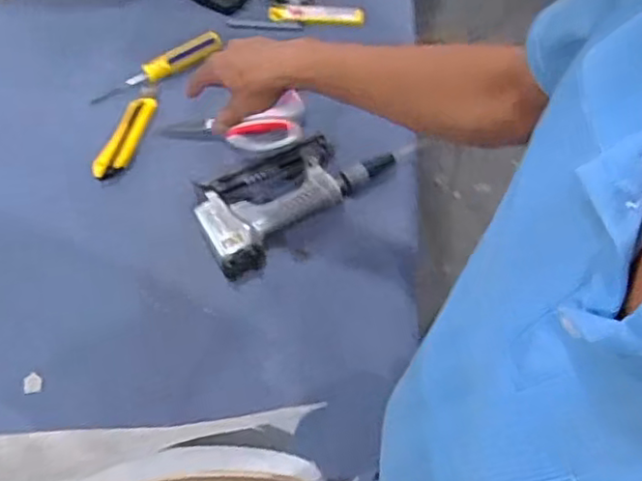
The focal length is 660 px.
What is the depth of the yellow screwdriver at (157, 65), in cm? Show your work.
Edge pixels: (90, 103), (220, 38)
True size parallel to the image plane ≈ 20.0 cm
Size in the image = sqrt((220 - 90)^2 + (103 - 38)^2) = 145 px
Depth = focal length * true size / size in the image = 660 * 20.0 / 145 = 91.0 cm
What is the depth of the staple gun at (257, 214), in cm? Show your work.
Edge pixels: (206, 240), (394, 153)
True size parallel to the image plane ≈ 25.3 cm
Size in the image = sqrt((394 - 206)^2 + (240 - 153)^2) = 207 px
Depth = focal length * true size / size in the image = 660 * 25.3 / 207 = 80.7 cm
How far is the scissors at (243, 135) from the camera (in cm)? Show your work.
Edge pixels: (160, 133), (298, 93)
True size parallel to the image plane ≈ 18.9 cm
Size in the image = sqrt((298 - 160)^2 + (133 - 93)^2) = 144 px
Depth = focal length * true size / size in the image = 660 * 18.9 / 144 = 86.6 cm
